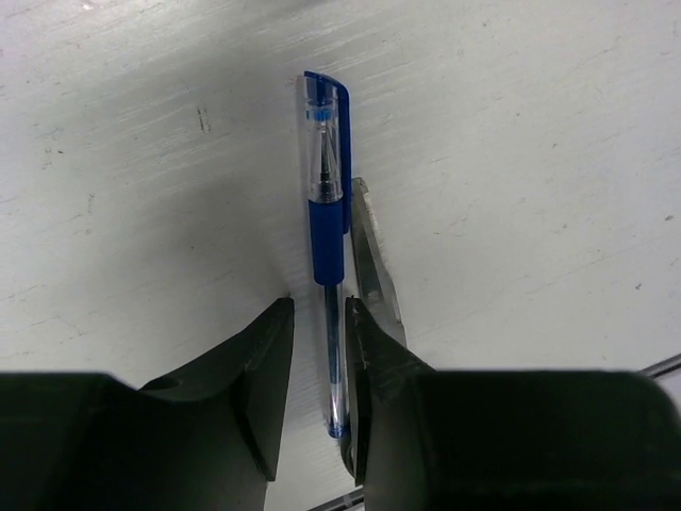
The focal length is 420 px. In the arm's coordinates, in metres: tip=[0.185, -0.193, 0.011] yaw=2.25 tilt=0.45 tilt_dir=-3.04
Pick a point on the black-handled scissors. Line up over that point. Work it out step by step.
Black-handled scissors: pixel (375, 267)
Where the gripper would land: (315, 302)
Error right in the picture ≈ 0.021 m
Error up in the picture ≈ 0.013 m
Picture right, in the arm's axes = (cos(yaw), sin(yaw)) = (cos(2.25), sin(2.25)) = (-0.628, 0.778)
Picture up, in the arm's axes = (-sin(yaw), cos(yaw)) = (-0.778, -0.628)
Move = error right × picture right + error up × picture up = 0.021 × (-0.628, 0.778) + 0.013 × (-0.778, -0.628) = (-0.023, 0.008) m
Target = tip + move = (0.185, -0.193) + (-0.023, 0.008) = (0.162, -0.185) m
Length of the move = √((-0.023)² + 0.008²) = 0.024 m
Lined up already (within 0.02 m)? 0.024 ≥ 0.02, so no
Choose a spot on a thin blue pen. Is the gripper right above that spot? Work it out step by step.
Thin blue pen: pixel (328, 213)
Where the gripper would land: (315, 302)
Error right in the picture ≈ 0.002 m
Error up in the picture ≈ 0.038 m
Picture right, in the arm's axes = (cos(yaw), sin(yaw)) = (cos(2.25), sin(2.25)) = (-0.628, 0.778)
Picture up, in the arm's axes = (-sin(yaw), cos(yaw)) = (-0.778, -0.628)
Move = error right × picture right + error up × picture up = 0.002 × (-0.628, 0.778) + 0.038 × (-0.778, -0.628) = (-0.031, -0.022) m
Target = tip + move = (0.185, -0.193) + (-0.031, -0.022) = (0.154, -0.215) m
Length of the move = √((-0.031)² + (-0.022)²) = 0.038 m
Lined up (within 0.02 m)? 0.038 ≥ 0.02, so no
